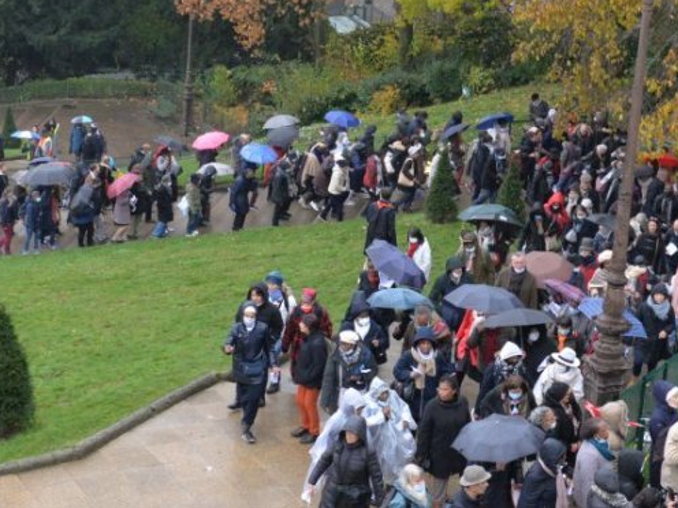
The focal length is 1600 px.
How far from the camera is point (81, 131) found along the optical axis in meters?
34.4

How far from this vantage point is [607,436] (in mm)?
12756

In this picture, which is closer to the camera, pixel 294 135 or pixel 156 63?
pixel 294 135

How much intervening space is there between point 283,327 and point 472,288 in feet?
7.12

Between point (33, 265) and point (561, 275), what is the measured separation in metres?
11.4

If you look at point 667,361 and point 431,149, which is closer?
point 667,361

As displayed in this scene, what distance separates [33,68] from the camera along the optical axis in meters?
56.4

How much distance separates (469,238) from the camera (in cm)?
2012

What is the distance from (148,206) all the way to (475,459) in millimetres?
17493

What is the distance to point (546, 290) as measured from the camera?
1835 centimetres

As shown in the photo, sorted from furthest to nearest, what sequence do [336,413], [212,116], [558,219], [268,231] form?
[212,116]
[268,231]
[558,219]
[336,413]

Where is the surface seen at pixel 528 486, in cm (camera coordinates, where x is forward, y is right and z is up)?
(1267, 150, -185)

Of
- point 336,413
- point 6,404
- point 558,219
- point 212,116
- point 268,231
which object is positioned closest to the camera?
point 336,413

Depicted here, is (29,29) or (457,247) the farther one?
(29,29)

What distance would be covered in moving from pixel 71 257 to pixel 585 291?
37.3 ft

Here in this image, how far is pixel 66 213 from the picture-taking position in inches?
1211

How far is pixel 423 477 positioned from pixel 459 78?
104ft

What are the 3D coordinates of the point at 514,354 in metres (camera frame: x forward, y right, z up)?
(14.92, 1.64, -0.94)

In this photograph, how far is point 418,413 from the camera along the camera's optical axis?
15.7 m

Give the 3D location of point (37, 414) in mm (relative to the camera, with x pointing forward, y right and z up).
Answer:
(17554, -3258, -1738)

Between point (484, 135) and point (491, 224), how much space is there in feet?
19.3

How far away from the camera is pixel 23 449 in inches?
642

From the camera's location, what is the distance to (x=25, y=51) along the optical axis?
181ft
